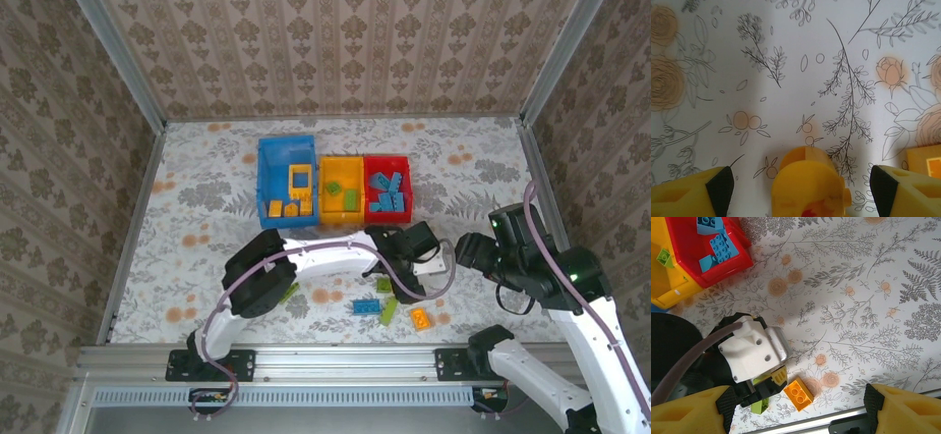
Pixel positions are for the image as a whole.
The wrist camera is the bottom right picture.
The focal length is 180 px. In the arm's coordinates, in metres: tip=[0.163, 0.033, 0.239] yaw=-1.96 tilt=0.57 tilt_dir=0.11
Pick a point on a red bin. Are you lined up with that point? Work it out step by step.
Red bin: at (726, 269)
Spot straight below the gripper: (836, 351)
Error right in the image ≈ -0.197 m
Error up in the image ≈ 0.159 m
Image right, in the arm's axes = (cos(yaw), sin(yaw)) = (cos(-1.96), sin(-1.96)) = (-0.379, -0.925)
Image up, in the arm's axes = (-sin(yaw), cos(yaw)) = (0.925, -0.379)
Move = error right · image right + error up · image up = -0.197 · (-0.379, -0.925) + 0.159 · (0.925, -0.379) = (0.222, 0.122) m
Target = tip + move = (0.163, 0.033) + (0.222, 0.122) = (0.385, 0.155) m
Distance to move = √(0.222² + 0.122²) = 0.253 m
Lined up (within 0.02 m)? 0.253 ≥ 0.02, so no
